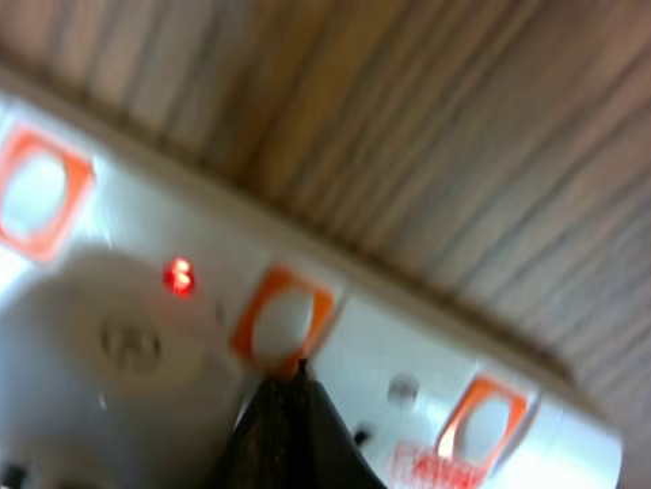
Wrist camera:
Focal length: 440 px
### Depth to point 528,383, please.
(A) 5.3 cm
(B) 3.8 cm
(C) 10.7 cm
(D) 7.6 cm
C

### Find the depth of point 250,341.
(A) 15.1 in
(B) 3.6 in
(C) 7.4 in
B

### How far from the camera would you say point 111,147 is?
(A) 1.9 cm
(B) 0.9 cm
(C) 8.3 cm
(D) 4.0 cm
C

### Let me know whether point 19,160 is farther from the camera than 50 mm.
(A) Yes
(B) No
A

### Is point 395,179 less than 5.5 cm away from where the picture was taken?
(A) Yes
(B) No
B

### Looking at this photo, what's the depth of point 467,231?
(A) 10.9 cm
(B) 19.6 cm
A

